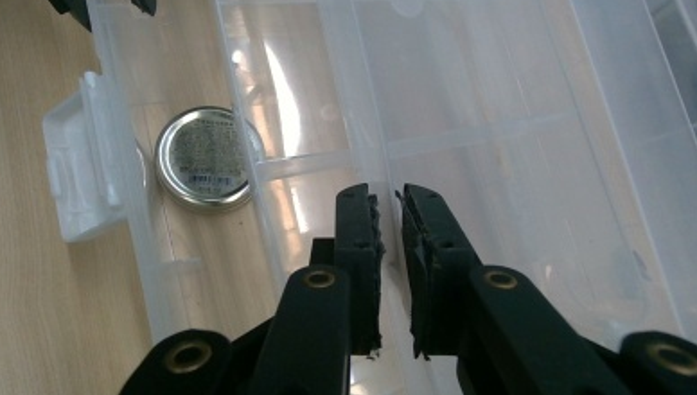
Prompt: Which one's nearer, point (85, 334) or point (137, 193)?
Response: point (137, 193)

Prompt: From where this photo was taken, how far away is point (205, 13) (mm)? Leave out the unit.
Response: 296

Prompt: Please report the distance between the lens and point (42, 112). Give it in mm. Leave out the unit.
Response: 247

